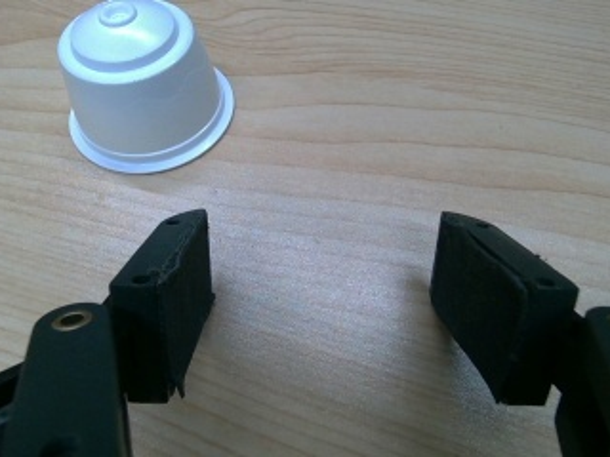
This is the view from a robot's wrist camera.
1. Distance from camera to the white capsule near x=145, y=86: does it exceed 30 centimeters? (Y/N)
N.
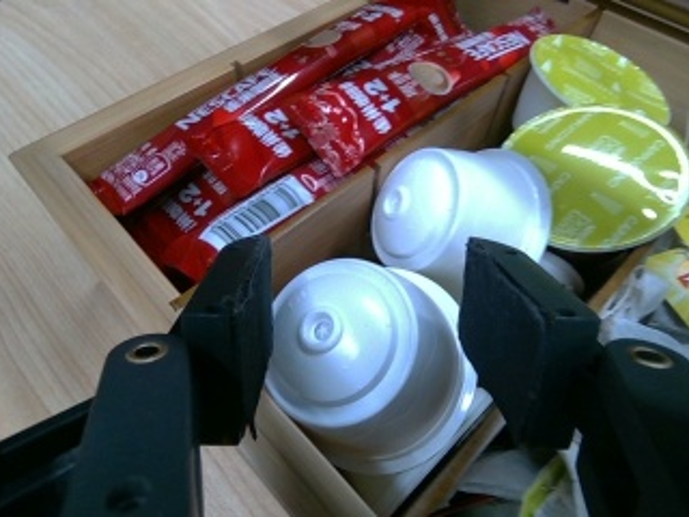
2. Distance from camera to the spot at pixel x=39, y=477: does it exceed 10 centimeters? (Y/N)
N.
